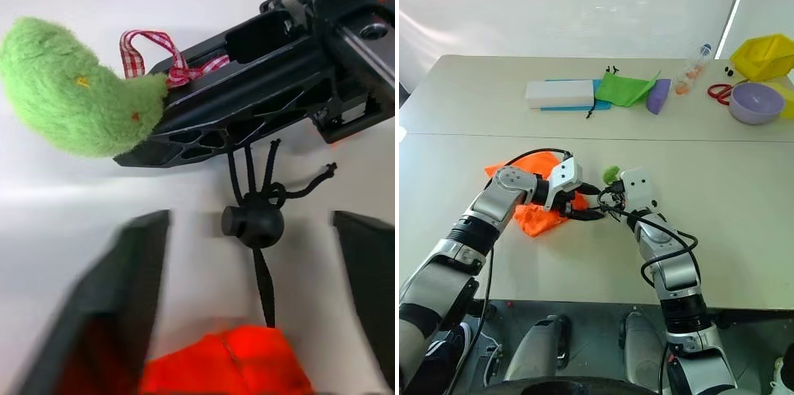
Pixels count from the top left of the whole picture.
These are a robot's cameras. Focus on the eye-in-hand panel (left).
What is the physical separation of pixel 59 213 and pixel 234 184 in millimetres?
65

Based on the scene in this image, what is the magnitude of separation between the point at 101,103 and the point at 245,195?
5.5 cm

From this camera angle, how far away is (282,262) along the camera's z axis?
109 millimetres

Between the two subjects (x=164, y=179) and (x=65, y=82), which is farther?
(x=164, y=179)

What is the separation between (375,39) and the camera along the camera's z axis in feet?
0.259

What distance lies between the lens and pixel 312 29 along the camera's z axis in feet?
0.297

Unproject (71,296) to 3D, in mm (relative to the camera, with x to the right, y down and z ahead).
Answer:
(-26, 21, 69)

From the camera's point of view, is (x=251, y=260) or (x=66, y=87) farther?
(x=251, y=260)

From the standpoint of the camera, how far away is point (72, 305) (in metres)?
0.066

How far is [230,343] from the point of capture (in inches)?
3.47

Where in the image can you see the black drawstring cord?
(261, 284)

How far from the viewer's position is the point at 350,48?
82mm

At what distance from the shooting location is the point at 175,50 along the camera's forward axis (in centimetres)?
10.5

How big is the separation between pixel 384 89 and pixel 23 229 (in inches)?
4.74

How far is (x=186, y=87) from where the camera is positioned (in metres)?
0.101

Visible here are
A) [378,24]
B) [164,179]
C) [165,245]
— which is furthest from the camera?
[164,179]

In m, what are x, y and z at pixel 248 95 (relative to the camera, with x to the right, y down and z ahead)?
(0.015, -0.030, 0.096)
